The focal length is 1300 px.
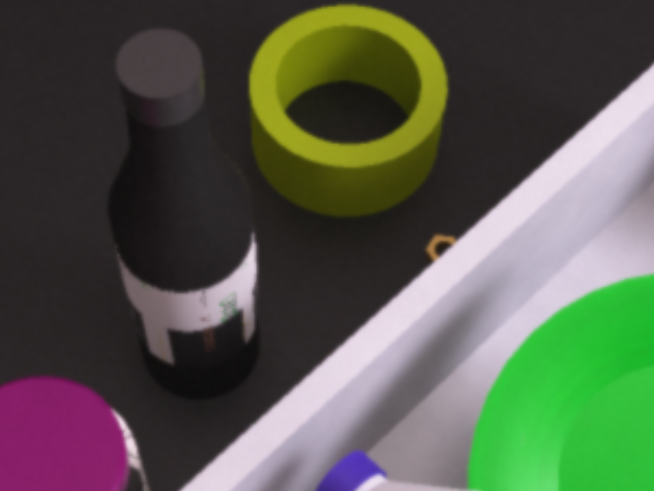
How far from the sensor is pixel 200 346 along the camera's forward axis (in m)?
0.591

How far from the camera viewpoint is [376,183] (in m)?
0.676

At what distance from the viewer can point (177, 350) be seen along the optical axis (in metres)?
0.596

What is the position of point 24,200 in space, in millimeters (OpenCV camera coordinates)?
(-163, -24, 700)

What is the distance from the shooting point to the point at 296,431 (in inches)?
20.15

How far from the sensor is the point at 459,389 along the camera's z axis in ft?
2.125

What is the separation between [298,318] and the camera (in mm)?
669

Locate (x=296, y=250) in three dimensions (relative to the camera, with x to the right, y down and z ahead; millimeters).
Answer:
(-16, 3, 689)

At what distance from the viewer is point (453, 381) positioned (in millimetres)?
650

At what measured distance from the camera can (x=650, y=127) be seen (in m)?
0.620

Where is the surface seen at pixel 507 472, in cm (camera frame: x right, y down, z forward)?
(7.5, 9.5, 53.7)

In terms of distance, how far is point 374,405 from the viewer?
22.76 inches
